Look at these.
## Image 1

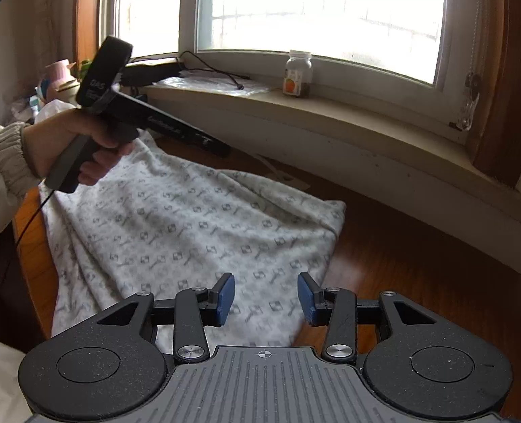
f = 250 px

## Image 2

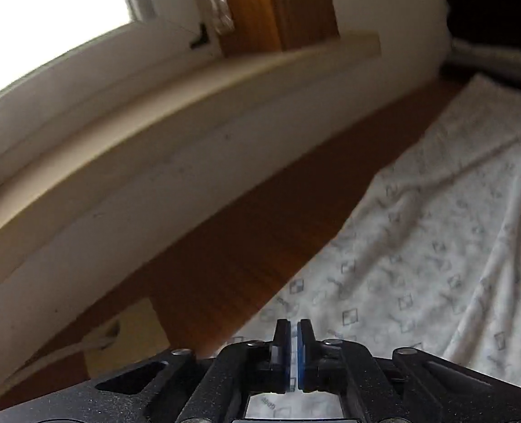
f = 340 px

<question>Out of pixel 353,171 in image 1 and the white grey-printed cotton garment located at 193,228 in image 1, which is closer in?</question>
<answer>The white grey-printed cotton garment located at 193,228 in image 1, it seems.</answer>
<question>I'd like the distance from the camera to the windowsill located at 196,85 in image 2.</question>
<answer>Close to 0.264 metres.</answer>
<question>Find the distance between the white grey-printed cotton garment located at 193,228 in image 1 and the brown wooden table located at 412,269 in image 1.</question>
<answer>It comes to 0.261 metres.</answer>
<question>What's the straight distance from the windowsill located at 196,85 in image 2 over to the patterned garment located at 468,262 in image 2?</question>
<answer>Best guess: 0.240 metres.</answer>
